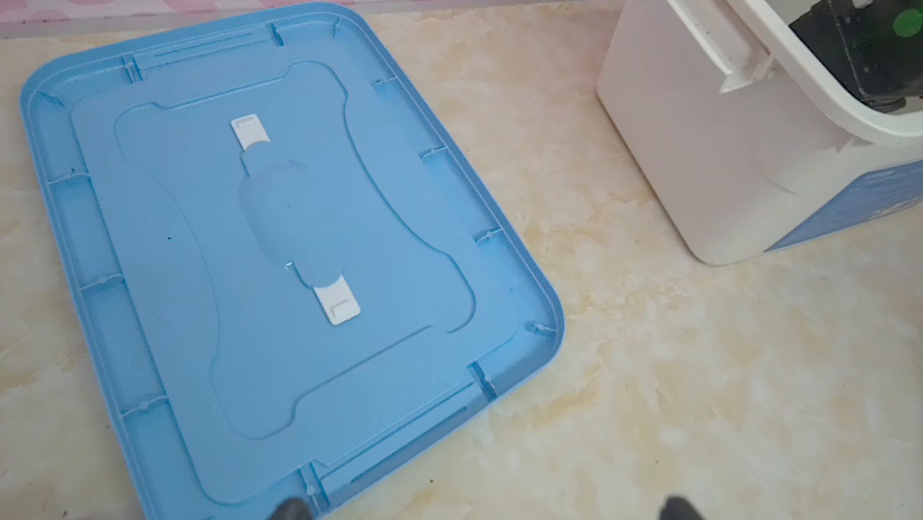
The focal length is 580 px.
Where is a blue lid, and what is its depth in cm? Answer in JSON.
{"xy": [315, 299], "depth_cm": 35.0}
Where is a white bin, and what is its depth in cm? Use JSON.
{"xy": [772, 164], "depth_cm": 34.1}
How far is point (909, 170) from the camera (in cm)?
37.8
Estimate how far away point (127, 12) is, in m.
0.472
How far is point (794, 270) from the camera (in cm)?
45.0
